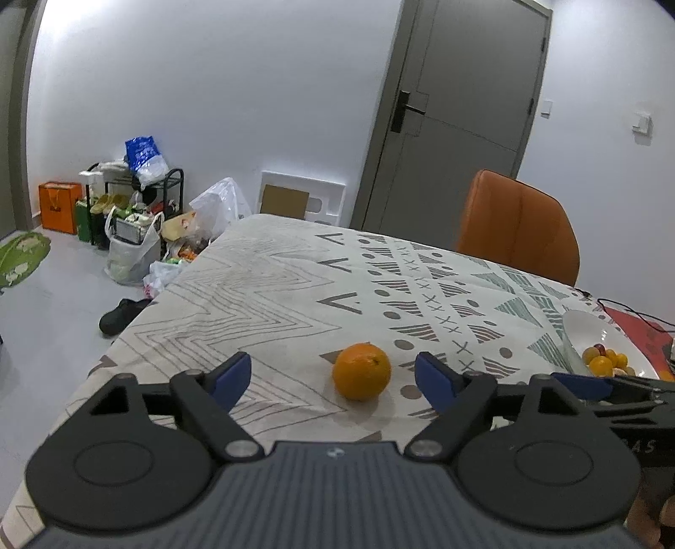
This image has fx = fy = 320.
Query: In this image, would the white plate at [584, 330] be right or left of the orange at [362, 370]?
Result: right
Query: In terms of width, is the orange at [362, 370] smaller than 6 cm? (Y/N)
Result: Y
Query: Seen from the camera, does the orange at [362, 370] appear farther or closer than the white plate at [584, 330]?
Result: closer
